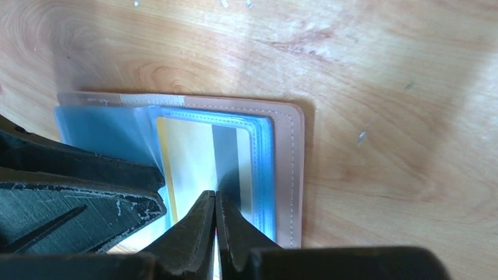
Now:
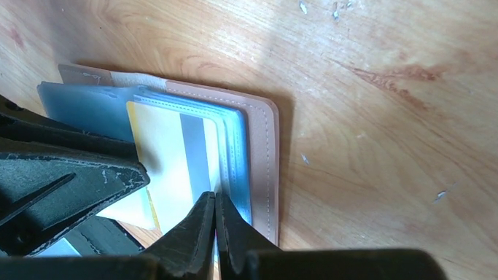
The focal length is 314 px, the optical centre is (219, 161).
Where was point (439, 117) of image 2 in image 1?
[341, 66]
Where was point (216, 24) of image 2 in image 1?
[162, 31]
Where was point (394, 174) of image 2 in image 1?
[322, 127]
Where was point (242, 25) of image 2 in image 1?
[181, 27]
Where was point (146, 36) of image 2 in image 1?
[107, 56]
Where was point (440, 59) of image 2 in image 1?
[329, 19]
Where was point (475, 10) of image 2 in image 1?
out of view
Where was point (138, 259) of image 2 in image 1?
on the gripper
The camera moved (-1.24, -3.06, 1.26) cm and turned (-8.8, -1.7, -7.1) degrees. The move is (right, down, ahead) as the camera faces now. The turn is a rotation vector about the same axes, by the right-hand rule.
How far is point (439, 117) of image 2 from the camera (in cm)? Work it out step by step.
Match in image 1: (341, 66)
Lens distortion: small
With the camera's turn undone = (341, 66) rotated by (8.8, 1.7, 7.1) degrees = (374, 27)
Disparity in y = 27 - 117 = -90 px
Pixels from centre = 27 - 161 = -134 px
Depth = (focal length * move down - pixels from centre * move ahead) / disparity = (314 * (-3.06) - (-134) * 1.26) / (-90) = (-960.84 - (-168.84)) / (-90) = -792 / (-90) = 8.8 cm
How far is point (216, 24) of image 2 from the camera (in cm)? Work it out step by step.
Match in image 1: (162, 31)
Lens distortion: small
With the camera's turn undone = (162, 31) rotated by (8.8, 1.7, 7.1) degrees = (188, -35)
Disparity in y = -35 - 24 = -59 px
Pixels from centre = -35 - 161 = -196 px
Depth = (focal length * move down - pixels from centre * move ahead) / disparity = (314 * (-3.06) - (-196) * 1.26) / (-59) = (-960.84 - (-246.96)) / (-59) = -713.88 / (-59) = 12.1 cm
